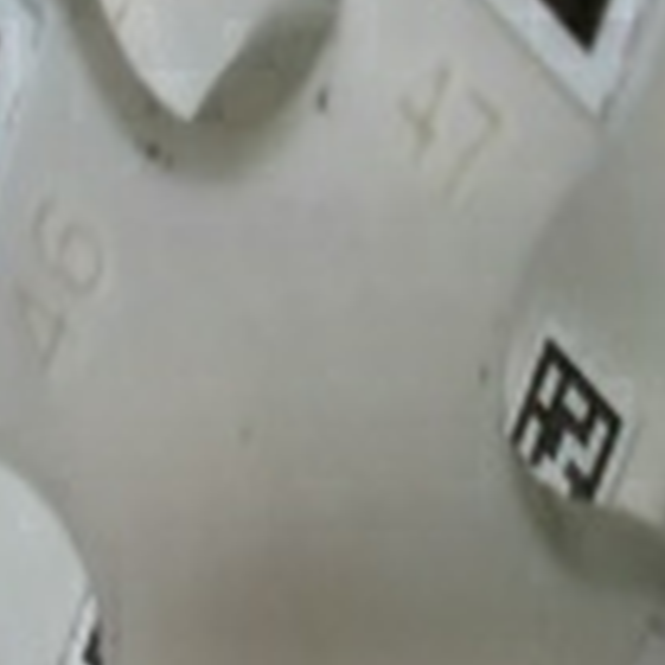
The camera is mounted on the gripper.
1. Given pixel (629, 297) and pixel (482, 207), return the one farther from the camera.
Pixel (629, 297).
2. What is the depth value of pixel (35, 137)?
About 9.5 cm.
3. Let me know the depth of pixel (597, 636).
About 10.1 cm.
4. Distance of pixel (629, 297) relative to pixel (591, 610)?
About 11.8 cm.
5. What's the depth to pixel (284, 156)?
About 9.3 cm.
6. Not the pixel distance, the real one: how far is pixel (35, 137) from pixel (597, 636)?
About 6.1 cm.
